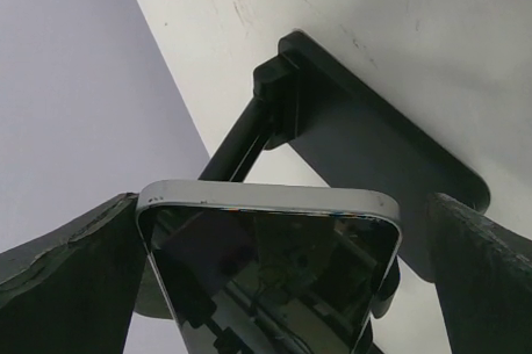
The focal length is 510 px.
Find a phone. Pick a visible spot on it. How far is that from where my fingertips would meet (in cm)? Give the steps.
Where the fingertips would meet: pixel (286, 203), depth ≈ 14.9 cm
Phone: pixel (272, 257), depth ≈ 14.0 cm
Ahead = object depth − fingertip depth = 14.0 − 14.9 = -0.9 cm
Right of the fingertips ≈ -0.4 cm
Down from the fingertips ≈ 1.4 cm
Total distance = √(ahead² + right² + down²) = √((-0.9)² + (-0.4)² + 1.4²) = 1.7 cm
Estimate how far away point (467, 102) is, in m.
0.165
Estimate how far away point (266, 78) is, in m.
0.225
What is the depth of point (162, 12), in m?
0.378
